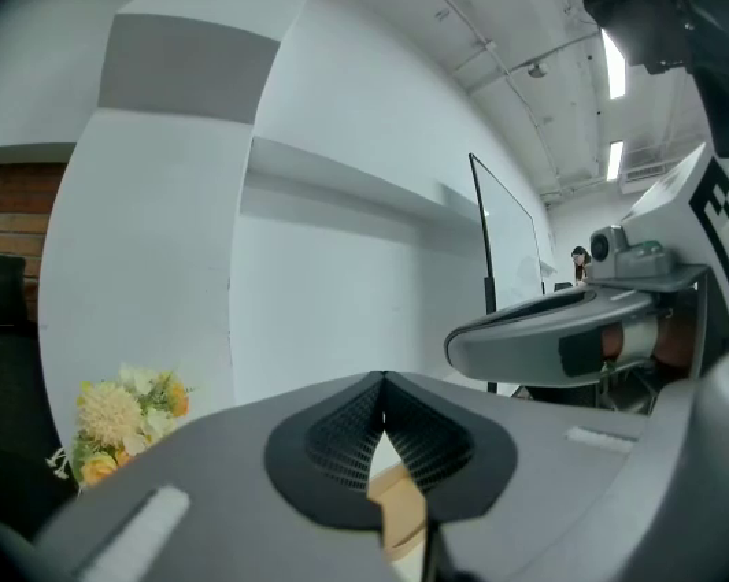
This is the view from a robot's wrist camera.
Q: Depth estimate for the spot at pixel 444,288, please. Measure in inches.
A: 39.9 in.
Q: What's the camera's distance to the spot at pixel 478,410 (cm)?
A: 6.5 cm.
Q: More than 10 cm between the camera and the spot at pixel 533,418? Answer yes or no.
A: No.
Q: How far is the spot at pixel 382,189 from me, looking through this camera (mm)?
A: 667 mm.
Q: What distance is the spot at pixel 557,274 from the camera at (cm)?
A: 297.5 cm.
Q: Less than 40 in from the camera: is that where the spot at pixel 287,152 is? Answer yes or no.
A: Yes.
